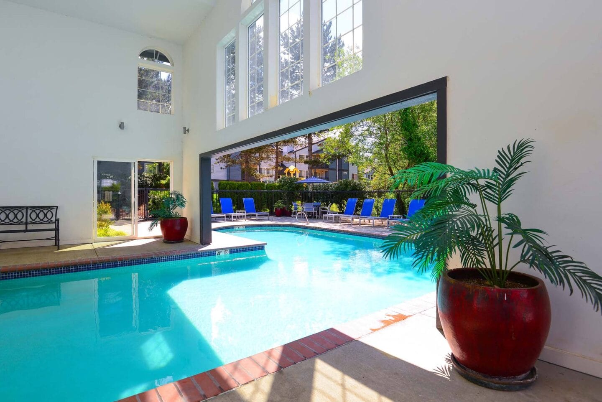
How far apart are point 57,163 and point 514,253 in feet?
28.7

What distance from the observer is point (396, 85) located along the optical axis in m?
3.09

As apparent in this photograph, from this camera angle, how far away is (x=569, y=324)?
2094 millimetres

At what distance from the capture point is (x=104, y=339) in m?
3.34

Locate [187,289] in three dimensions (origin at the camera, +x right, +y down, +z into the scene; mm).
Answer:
(-1739, 1366, 4996)

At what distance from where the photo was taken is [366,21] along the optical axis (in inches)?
134

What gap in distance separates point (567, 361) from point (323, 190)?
44.2 ft

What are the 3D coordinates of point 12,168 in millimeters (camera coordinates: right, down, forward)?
(-6123, -696, 6891)

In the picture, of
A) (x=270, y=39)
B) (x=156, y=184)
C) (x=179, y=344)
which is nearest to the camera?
(x=179, y=344)

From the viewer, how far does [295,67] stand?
505 centimetres

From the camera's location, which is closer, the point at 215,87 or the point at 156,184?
the point at 215,87

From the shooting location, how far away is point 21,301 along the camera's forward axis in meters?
4.41

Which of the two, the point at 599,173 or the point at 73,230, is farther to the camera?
the point at 73,230

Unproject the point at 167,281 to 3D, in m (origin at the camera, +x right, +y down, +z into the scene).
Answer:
(-2.23, 1.34, 5.43)

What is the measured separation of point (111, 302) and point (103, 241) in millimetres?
4164

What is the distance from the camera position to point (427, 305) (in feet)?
11.3

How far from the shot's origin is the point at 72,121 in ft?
24.5

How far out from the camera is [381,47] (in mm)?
3229

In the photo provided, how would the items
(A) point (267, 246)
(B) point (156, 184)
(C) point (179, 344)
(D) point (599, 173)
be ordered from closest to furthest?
(D) point (599, 173) → (C) point (179, 344) → (A) point (267, 246) → (B) point (156, 184)

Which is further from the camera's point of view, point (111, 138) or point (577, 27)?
point (111, 138)

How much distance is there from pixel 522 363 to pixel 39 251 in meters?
8.16

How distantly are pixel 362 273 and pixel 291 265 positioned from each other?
1.45 metres

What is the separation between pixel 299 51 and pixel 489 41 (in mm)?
3156
